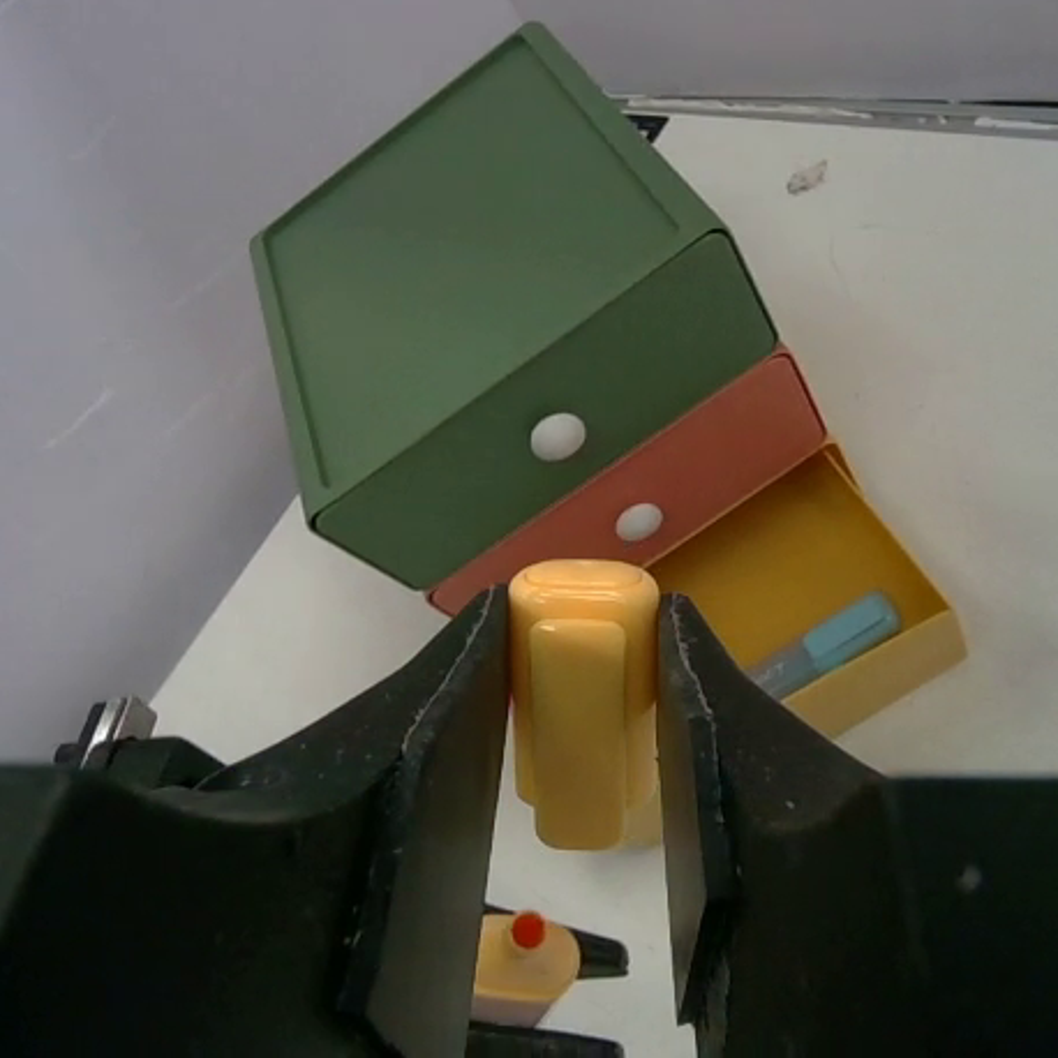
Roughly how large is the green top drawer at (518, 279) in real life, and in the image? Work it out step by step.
Physical size ≈ 18.1 cm
Edges: (291, 438), (674, 171)
Apparent size = √((674 − 291)² + (438 − 171)²) = 467 px
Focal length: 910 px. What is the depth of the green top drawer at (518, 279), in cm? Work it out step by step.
Distance = focal length × physical size / apparent size = 910 × 18.1 / 467 = 35.3 cm
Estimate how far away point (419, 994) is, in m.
0.08
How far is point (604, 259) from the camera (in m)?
0.33
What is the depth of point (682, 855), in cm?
8.0
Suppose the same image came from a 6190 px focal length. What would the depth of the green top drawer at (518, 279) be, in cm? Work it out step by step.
Distance = focal length × physical size / apparent size = 6190 × 18.1 / 467 = 239.9 cm
